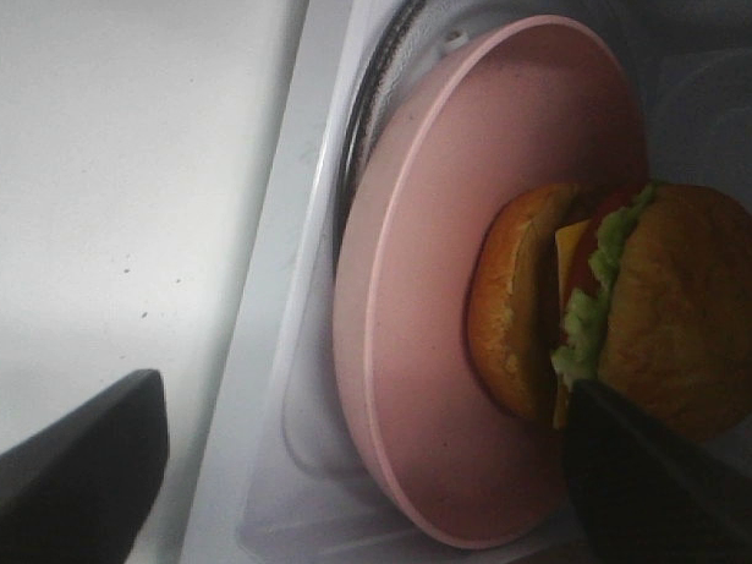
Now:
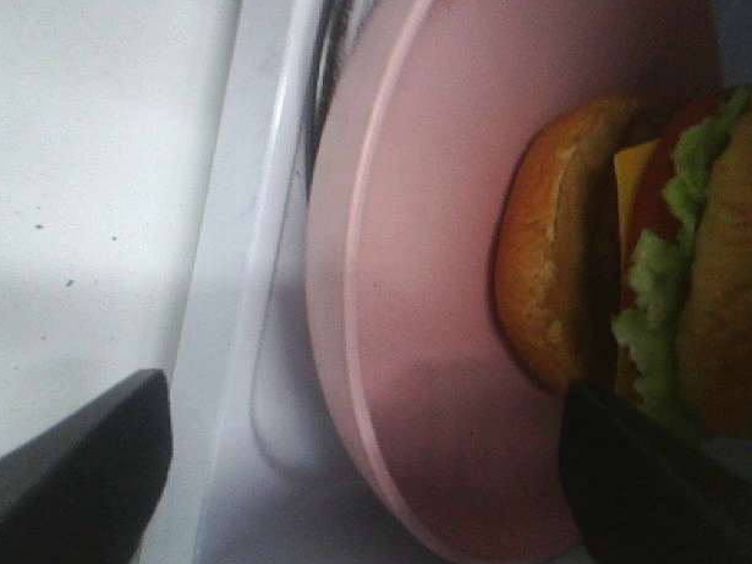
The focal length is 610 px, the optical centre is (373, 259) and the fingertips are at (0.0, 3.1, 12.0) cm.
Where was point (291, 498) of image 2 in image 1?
[314, 490]
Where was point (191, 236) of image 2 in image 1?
[236, 283]
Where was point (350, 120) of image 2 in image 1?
[369, 205]
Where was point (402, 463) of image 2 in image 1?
[397, 462]
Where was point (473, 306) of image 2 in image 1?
[451, 343]
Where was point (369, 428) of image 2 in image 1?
[378, 430]
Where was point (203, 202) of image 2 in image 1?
[249, 256]
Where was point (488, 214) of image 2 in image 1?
[464, 271]
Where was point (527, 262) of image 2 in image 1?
[492, 309]
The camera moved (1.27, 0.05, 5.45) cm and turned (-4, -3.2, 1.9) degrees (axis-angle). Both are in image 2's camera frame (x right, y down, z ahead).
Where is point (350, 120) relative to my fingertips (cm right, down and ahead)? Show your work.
In image 1: (369, 205)
Lens distortion: small
Corrected for the turn = (369, 205) rotated by (4, 3.2, -1.9) degrees = (401, 161)
Disparity in x = 401 - 350 = 51 px
Pixels from centre = 401 - 373 = 28 px
Depth = (focal length * move right - pixels from centre * move ahead) / disparity = (610 * 1.27 - 28 * 5.45) / 51 = (774.7 - 152.6) / 51 = 622.1 / 51 = 12.2 cm
Right of the camera = (x - centre x) * depth / focal length = (350 - 373) * 12.2 / 610 = -0.5 cm
Down from the camera = (y - centre y) * depth / focal length = (120 - 259) * 12.2 / 610 = -2.8 cm
From the fingertips = (right, down, depth) - fingertips = (-0.5, -2.8, 12.2) - (0.0, 3.1, 12.0) = (-0.5, -5.9, 0.2) cm
Would the fingertips close on that exact spot? no
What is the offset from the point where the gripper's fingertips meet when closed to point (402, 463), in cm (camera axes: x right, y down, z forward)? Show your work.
In image 1: (397, 462)
Lens distortion: small
Corrected for the turn = (397, 462) rotated by (4, 3.2, -1.9) degrees = (436, 415)
Disparity in y = 415 - 463 = -48 px
Pixels from centre = 415 - 259 = 156 px
Depth = (focal length * move down - pixels from centre * move ahead) / disparity = (610 * 0.05 - 156 * 5.45) / (-48) = (30.5 - 850.2) / (-48) = -819.7 / (-48) = 17.1 cm
Right of the camera = (x - centre x) * depth / focal length = (402 - 373) * 17.1 / 610 = 0.8 cm
Down from the camera = (y - centre y) * depth / focal length = (463 - 259) * 17.1 / 610 = 5.7 cm
From the fingertips = (right, down, depth) - fingertips = (0.8, 5.7, 17.1) - (0.0, 3.1, 12.0) = (0.8, 2.6, 5.1) cm
Would the fingertips close on that exact spot? no
